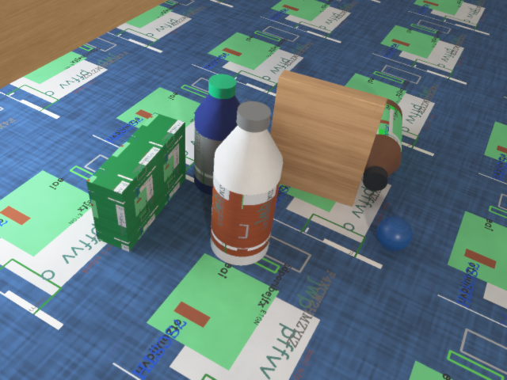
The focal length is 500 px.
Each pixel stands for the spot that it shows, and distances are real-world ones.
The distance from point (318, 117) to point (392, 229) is 15.1 cm.
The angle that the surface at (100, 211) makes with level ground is 90 degrees.
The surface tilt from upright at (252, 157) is 30 degrees.
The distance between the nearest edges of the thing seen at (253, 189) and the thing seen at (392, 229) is 12.4 cm.
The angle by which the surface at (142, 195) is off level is 90 degrees.
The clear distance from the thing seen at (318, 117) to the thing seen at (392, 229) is 4.9 cm.
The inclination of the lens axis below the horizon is 43 degrees.
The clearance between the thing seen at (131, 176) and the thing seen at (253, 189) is 7.0 cm.
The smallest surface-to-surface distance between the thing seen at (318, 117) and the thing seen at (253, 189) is 8.1 cm.
